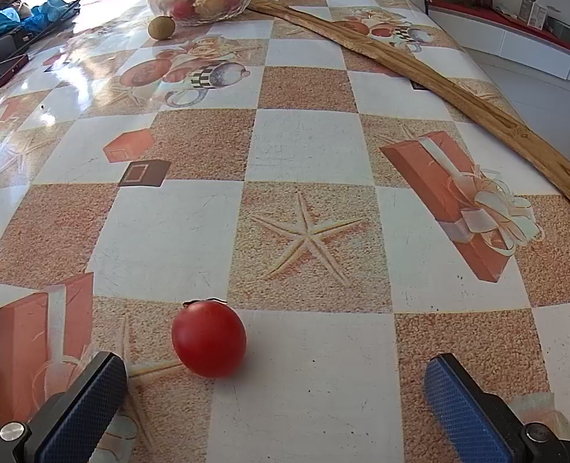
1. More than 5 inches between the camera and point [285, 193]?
Yes
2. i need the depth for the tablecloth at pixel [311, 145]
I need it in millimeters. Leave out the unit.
185
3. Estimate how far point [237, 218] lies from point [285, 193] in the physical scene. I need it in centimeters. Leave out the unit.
2.5
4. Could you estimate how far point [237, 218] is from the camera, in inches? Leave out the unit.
6.0
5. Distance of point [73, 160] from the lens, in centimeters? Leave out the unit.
18.2
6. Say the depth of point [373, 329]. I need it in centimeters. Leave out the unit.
12.0
